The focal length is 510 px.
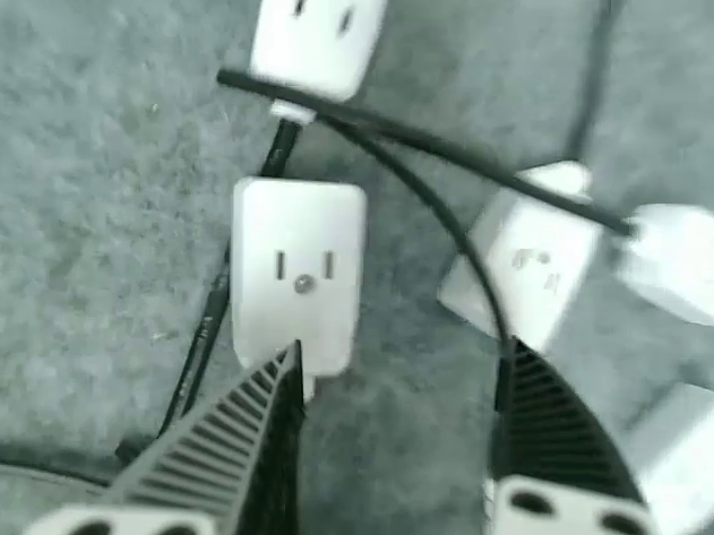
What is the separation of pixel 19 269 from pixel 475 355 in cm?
13.7

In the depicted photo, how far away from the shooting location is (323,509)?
0.562ft

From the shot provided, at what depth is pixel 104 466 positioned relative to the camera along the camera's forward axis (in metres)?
0.149

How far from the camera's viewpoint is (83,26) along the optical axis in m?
0.127

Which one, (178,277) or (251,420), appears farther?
(178,277)

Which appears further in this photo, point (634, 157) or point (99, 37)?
point (634, 157)

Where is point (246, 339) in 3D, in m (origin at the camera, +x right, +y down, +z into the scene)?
(-0.028, 0.018, 0.130)

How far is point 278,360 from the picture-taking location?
115 mm

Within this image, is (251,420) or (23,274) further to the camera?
(23,274)

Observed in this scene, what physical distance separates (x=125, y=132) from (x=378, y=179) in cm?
7.1

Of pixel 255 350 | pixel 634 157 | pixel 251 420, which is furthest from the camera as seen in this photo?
pixel 634 157

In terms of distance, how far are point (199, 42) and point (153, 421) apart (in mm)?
107

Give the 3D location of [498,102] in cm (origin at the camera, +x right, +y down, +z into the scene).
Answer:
(4.6, -5.4, 16.9)

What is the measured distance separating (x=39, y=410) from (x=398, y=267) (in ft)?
0.363

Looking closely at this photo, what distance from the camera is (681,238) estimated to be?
14.9 cm

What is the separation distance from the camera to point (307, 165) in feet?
0.489

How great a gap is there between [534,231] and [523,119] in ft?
0.145

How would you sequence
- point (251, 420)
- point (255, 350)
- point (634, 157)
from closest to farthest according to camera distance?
point (251, 420)
point (255, 350)
point (634, 157)

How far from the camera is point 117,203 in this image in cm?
13.6

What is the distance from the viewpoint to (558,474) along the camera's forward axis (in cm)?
8.2

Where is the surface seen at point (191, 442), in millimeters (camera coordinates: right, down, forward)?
(-29, 30, 89)

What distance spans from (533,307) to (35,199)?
0.458ft

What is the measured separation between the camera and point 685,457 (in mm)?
160
